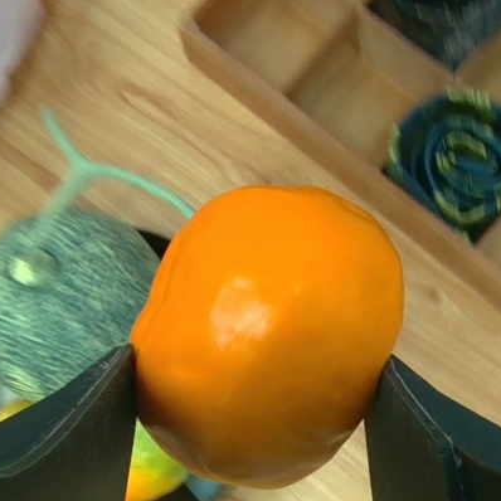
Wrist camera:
A gripper closing on the orange needs an opening of about 6.0 cm.
From where the picture was taken, the orange is about 11.6 cm away.
